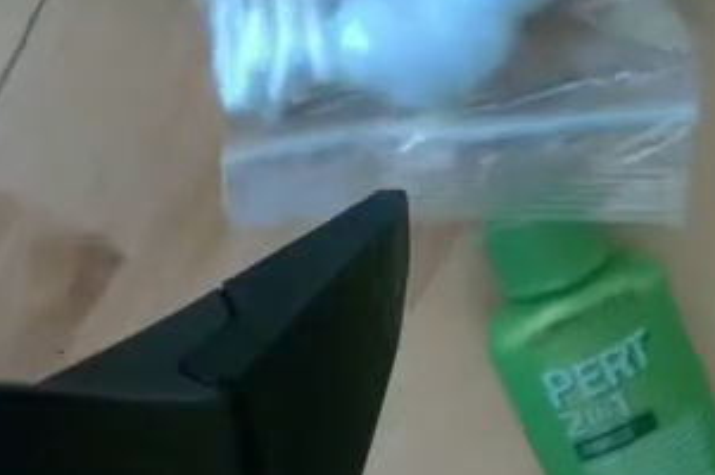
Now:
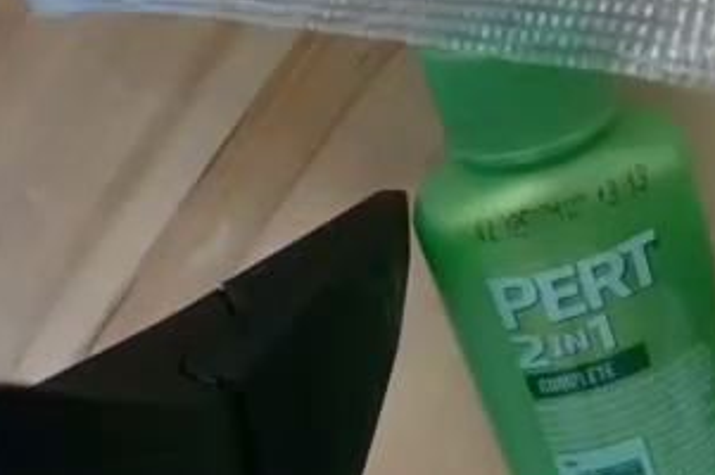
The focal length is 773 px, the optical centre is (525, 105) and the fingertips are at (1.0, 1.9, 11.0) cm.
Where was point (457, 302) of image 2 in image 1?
[519, 399]
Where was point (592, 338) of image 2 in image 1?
[614, 409]
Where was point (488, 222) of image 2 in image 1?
[534, 333]
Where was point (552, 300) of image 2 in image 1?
[584, 383]
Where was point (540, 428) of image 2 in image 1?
out of view
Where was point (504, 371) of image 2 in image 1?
[557, 445]
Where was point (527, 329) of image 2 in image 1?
[570, 407]
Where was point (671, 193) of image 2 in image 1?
[653, 301]
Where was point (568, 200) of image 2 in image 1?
[584, 312]
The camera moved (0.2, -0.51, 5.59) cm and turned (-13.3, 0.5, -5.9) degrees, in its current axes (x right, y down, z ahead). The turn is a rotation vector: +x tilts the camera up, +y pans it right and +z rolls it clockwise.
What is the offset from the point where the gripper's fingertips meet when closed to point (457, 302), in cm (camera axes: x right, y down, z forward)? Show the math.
Match in image 1: (519, 399)
Lens distortion: small
Without the rotation = (519, 399) rotated by (13.3, -0.5, 5.9) degrees = (493, 205)
Disparity in y = 205 - 302 = -97 px
Pixels from centre = 205 - 105 = 100 px
Depth = (focal length * move down - pixels from centre * move ahead) / disparity = (773 * (-0.51) - 100 * 5.59) / (-97) = (-394.23 - 559) / (-97) = -953.23 / (-97) = 9.8 cm
Right of the camera = (x - centre x) * depth / focal length = (457 - 525) * 9.8 / 773 = -0.9 cm
Down from the camera = (y - centre y) * depth / focal length = (302 - 105) * 9.8 / 773 = 2.5 cm
Offset = (right, down, depth) - fingertips = (-0.9, 2.5, 9.8) - (1.0, 1.9, 11.0) = (-1.9, 0.6, -1.2) cm
If I closed now, would that point be between the fingertips? yes
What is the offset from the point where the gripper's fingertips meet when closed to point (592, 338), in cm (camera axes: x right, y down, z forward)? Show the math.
Match in image 1: (614, 409)
Lens distortion: small
Without the rotation = (614, 409) rotated by (13.3, -0.5, 5.9) degrees = (581, 223)
Disparity in y = 223 - 338 = -115 px
Pixels from centre = 223 - 105 = 118 px
Depth = (focal length * move down - pixels from centre * move ahead) / disparity = (773 * (-0.51) - 118 * 5.59) / (-115) = (-394.23 - 659.62) / (-115) = -1053.85 / (-115) = 9.2 cm
Right of the camera = (x - centre x) * depth / focal length = (592 - 525) * 9.2 / 773 = 0.8 cm
Down from the camera = (y - centre y) * depth / focal length = (338 - 105) * 9.2 / 773 = 2.8 cm
Offset = (right, down, depth) - fingertips = (0.8, 2.8, 9.2) - (1.0, 1.9, 11.0) = (-0.2, 0.9, -1.8) cm
If I closed now, would that point be between the fingertips? yes
